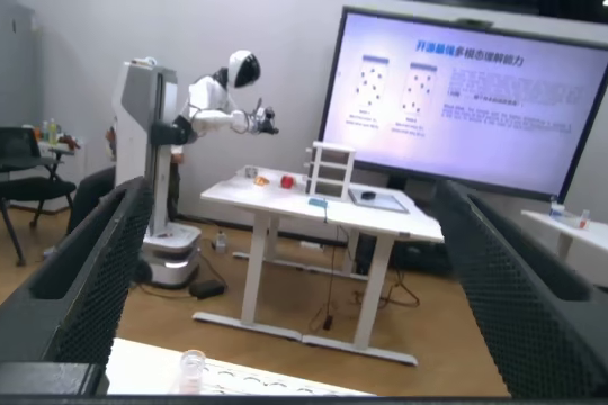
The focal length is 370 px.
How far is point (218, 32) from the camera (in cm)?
313.3
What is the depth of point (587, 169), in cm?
280.4
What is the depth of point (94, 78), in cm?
339.2
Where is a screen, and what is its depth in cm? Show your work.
Position in the image: (472, 96)
Endpoints: (330, 78), (591, 124)
Apparent size = √((591 − 330)² + (124 − 78)²) = 265 px
Actual size ≈ 192.2 cm
Distance from the camera = focal length × actual size ÷ apparent size = 370 × 192.2 ÷ 265 = 268.4 cm
